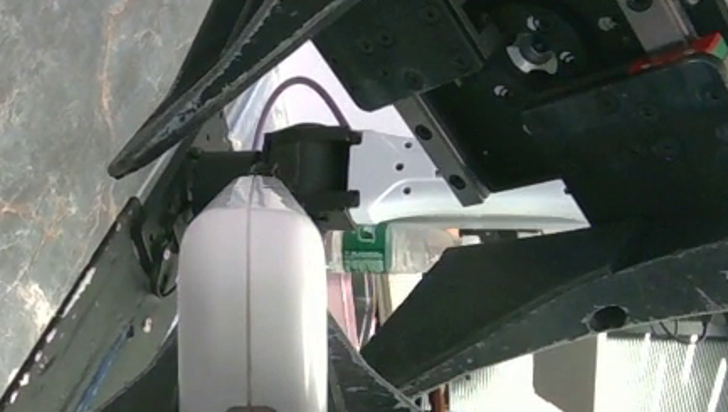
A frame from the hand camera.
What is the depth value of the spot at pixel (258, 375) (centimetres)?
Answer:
8 cm
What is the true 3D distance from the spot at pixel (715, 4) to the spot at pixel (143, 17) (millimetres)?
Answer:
447 mm
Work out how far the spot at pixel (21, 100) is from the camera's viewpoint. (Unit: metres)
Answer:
0.38 m
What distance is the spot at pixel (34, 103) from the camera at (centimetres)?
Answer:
40 cm
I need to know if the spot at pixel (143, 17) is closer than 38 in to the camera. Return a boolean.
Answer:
True
